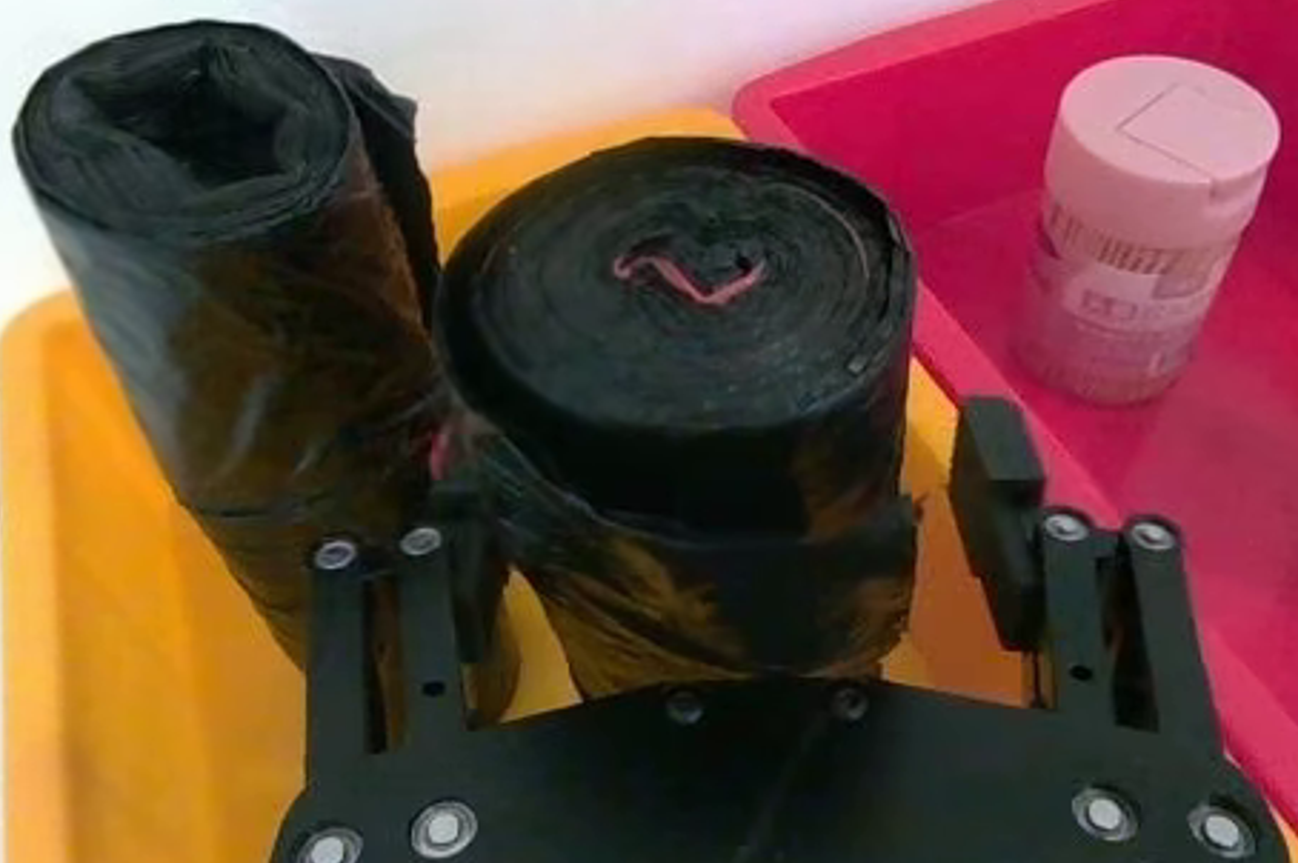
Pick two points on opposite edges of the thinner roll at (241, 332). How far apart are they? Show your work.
Physical size ≈ 4.9 cm
Opposite edges: (122, 392), (432, 238)
Size in pixels = sqrt((432 - 122)^2 + (392 - 238)^2) = 346 px
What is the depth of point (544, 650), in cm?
26.6
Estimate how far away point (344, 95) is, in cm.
14.4
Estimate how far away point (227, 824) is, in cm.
23.9
